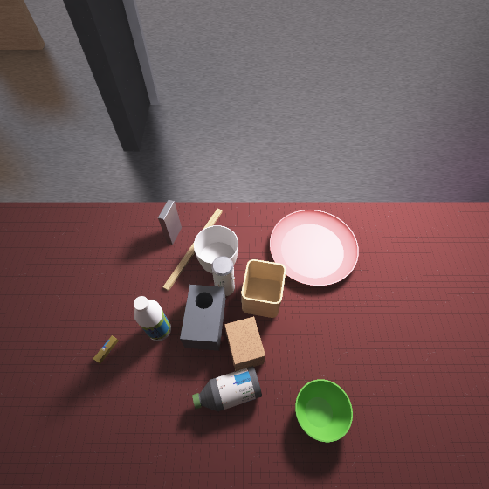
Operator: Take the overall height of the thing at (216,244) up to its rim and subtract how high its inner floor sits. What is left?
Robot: 7.3 centimetres.
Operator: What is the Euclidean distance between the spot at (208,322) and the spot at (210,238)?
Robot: 27.2 centimetres.
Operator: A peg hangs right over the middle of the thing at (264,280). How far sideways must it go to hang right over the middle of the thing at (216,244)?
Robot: 17.1 centimetres.
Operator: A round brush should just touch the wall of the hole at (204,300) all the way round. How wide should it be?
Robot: 4.3 centimetres.
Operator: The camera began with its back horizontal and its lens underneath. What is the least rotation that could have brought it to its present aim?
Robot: 31°.
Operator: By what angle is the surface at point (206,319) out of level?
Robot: 0°.
